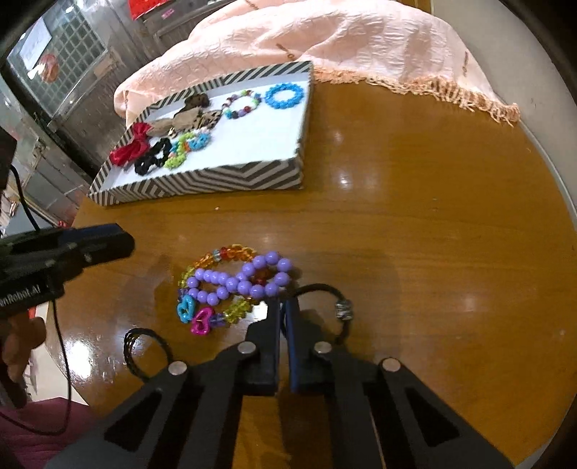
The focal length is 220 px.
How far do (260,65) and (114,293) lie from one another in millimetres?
426

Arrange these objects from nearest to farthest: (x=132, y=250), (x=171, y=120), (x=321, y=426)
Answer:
(x=321, y=426) → (x=132, y=250) → (x=171, y=120)

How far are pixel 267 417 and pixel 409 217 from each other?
17.2 centimetres

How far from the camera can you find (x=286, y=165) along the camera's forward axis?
15.5cm

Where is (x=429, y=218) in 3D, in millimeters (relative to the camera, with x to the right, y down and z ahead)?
(115, -21, 140)

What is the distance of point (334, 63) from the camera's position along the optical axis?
0.861 ft

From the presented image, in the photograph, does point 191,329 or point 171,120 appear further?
point 171,120

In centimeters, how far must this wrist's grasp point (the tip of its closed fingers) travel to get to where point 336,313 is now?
3.5

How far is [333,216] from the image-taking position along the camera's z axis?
0.162 m

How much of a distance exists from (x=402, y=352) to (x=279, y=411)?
0.280 ft

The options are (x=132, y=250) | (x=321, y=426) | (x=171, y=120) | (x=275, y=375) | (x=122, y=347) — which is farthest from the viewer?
(x=171, y=120)

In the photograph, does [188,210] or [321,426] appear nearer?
[321,426]

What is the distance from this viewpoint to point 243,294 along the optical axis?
141 mm

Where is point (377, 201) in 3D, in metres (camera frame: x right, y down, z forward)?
(0.076, -0.035, 0.157)

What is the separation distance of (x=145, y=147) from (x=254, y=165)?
0.243 meters

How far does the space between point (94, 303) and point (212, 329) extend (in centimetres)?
18.5

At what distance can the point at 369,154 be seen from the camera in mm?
179

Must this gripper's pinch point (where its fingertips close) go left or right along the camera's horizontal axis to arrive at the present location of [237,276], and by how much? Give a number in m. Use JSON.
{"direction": "left", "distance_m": 0.029}

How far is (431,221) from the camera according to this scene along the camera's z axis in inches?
5.44

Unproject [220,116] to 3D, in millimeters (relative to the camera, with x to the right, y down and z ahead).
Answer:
(-84, -185, 268)

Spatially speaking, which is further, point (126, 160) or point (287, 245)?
point (126, 160)

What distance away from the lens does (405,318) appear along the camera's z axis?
0.386ft

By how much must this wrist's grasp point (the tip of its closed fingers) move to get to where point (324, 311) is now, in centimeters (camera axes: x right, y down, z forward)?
(2.8, 0.4, 0.5)

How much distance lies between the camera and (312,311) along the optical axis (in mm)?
136

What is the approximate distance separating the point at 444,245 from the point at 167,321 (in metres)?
0.224

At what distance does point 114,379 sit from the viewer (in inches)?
5.75

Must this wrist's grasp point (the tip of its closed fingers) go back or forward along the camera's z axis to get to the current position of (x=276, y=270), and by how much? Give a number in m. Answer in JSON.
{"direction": "forward", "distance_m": 0.020}
